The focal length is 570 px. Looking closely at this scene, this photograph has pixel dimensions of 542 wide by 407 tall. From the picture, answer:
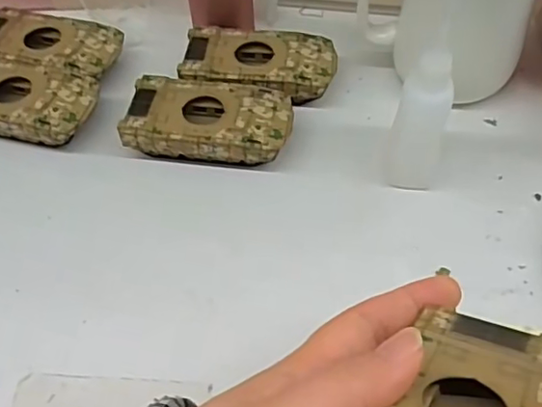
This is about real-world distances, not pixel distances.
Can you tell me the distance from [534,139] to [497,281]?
4.25 inches

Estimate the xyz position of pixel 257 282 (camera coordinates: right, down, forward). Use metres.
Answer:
(-0.007, 0.041, 0.300)

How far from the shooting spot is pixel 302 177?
337mm

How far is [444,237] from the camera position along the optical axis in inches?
12.18

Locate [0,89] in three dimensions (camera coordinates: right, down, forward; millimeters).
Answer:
(-169, -72, 360)

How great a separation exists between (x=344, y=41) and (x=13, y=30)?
0.227m

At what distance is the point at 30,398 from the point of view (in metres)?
0.264

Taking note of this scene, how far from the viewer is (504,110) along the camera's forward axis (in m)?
0.364

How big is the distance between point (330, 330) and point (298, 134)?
0.177m

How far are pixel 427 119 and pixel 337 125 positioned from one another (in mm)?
77

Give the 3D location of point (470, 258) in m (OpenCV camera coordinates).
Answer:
(0.104, 0.029, 0.301)

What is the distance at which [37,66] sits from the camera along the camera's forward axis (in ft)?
1.201

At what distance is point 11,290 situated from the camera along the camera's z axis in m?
0.297

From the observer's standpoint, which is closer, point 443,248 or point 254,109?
point 443,248

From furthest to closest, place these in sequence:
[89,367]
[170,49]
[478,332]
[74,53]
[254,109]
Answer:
[170,49] → [74,53] → [254,109] → [89,367] → [478,332]

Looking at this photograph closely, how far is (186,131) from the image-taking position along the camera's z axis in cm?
32.9

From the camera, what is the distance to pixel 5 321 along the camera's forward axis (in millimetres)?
288

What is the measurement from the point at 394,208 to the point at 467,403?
0.145 metres

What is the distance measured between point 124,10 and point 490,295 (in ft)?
1.090

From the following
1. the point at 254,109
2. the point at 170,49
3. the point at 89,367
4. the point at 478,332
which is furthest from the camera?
the point at 170,49

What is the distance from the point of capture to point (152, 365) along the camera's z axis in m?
0.271

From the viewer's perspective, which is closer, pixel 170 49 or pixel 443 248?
pixel 443 248

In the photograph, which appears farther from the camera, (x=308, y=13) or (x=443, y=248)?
(x=308, y=13)
